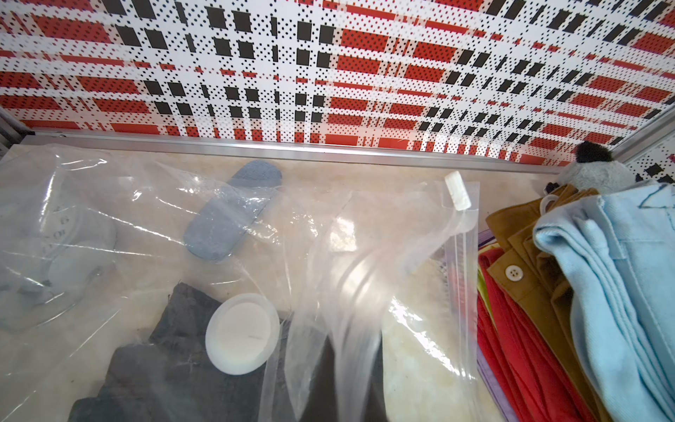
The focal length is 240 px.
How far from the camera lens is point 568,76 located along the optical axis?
0.425m

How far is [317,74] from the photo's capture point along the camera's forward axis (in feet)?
1.249

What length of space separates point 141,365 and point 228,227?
0.158 meters

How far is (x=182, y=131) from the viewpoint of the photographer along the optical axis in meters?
0.431

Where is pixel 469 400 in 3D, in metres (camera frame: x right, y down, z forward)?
(0.154, 0.213, 0.279)

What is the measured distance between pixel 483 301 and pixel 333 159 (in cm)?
32.4

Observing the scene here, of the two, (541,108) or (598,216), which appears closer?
(598,216)

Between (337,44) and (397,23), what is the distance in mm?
87

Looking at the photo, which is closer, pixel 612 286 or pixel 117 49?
pixel 612 286

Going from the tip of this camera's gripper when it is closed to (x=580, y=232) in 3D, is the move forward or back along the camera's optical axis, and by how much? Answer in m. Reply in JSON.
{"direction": "forward", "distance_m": 0.103}

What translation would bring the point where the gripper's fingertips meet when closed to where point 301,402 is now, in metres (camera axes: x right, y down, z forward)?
(-0.038, 0.127, 0.135)

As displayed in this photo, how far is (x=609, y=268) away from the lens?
0.618ft

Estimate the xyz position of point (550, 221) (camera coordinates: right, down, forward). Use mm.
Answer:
(185, 11, 207)

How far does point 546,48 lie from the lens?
0.382 meters

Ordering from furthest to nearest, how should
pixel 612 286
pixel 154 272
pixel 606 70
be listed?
pixel 606 70, pixel 154 272, pixel 612 286

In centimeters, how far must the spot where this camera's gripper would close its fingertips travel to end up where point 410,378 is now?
24.5

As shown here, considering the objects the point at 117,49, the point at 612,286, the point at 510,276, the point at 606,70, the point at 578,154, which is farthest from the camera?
the point at 578,154

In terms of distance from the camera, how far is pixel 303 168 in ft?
1.385

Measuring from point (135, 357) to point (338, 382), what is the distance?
28.9 cm

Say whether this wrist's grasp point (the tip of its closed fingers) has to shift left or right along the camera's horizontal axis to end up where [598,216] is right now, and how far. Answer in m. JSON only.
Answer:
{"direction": "right", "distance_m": 0.221}

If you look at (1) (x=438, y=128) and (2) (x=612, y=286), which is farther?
(1) (x=438, y=128)

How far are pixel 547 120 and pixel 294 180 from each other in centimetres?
54.6

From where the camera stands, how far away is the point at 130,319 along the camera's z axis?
25.9 cm

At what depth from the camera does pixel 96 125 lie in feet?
1.309

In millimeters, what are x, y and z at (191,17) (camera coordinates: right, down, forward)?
(-188, -226, 297)

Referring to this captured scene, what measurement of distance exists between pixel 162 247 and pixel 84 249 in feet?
0.229

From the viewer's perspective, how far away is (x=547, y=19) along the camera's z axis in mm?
347
